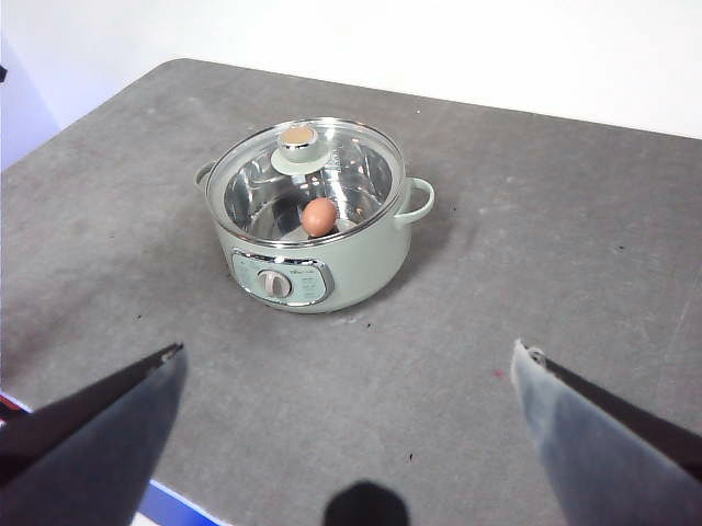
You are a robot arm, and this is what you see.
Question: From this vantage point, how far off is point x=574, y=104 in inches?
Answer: around 33.0 inches

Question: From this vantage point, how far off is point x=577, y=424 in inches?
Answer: around 4.1 inches

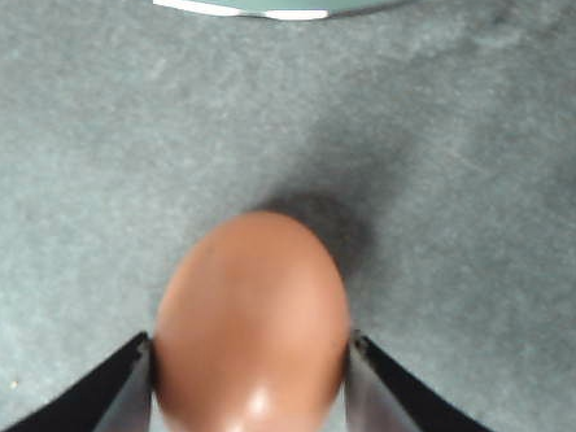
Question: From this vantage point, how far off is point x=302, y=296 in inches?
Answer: around 4.5 inches

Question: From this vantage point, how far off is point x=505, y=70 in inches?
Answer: around 5.6 inches

